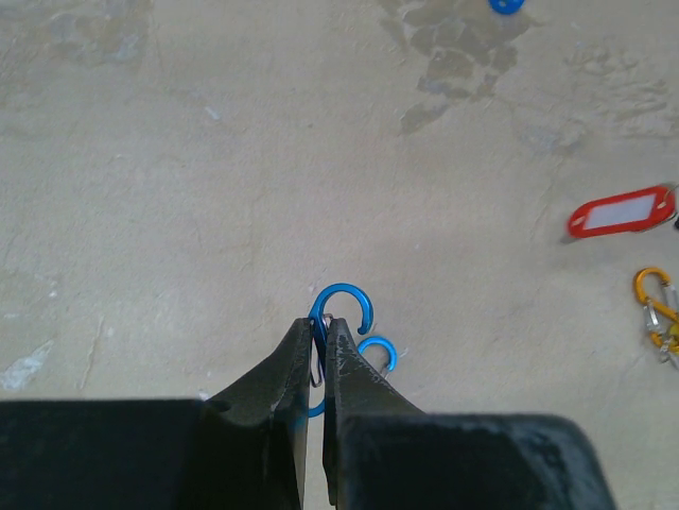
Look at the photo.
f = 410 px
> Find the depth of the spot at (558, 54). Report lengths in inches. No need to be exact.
That's 10 inches.
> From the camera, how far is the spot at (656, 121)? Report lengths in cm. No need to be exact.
Maybe 26 centimeters.
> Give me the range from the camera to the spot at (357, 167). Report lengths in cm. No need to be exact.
Maybe 23 centimeters.
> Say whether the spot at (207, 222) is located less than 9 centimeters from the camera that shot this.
No.
